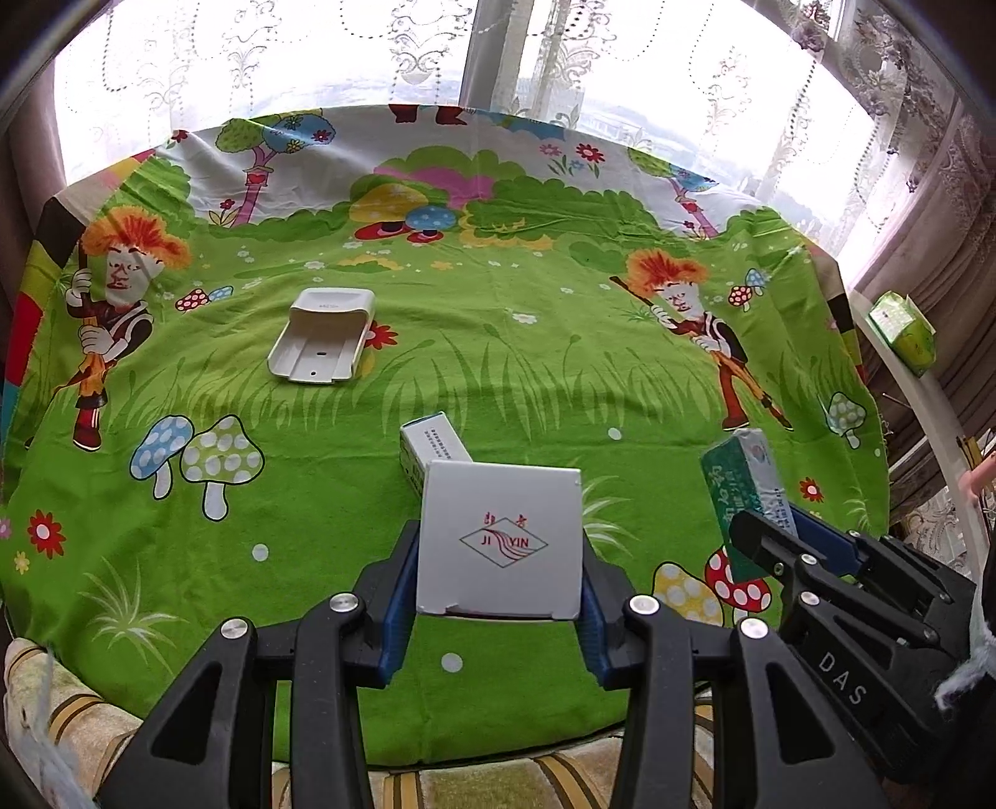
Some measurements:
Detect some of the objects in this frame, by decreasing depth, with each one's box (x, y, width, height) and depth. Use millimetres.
- white plastic holder: [268, 288, 107, 96]; 254 mm
- small white box: [400, 412, 72, 82]; 187 mm
- green tissue pack: [701, 428, 96, 154]; 149 mm
- small white box: [416, 461, 167, 159]; 91 mm

